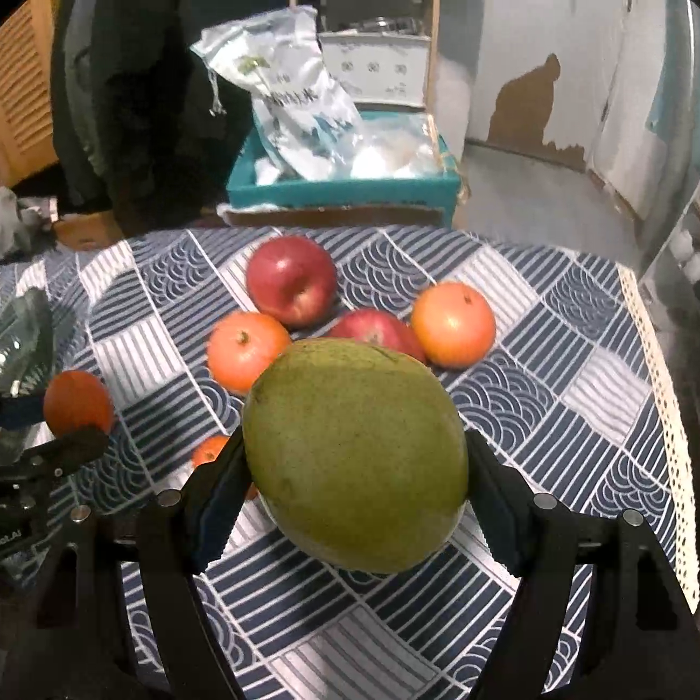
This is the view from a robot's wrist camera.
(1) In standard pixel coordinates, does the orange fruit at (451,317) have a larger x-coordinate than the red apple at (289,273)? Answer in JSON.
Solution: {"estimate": "yes"}
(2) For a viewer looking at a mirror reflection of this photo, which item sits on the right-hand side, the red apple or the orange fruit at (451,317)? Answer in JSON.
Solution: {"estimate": "the red apple"}
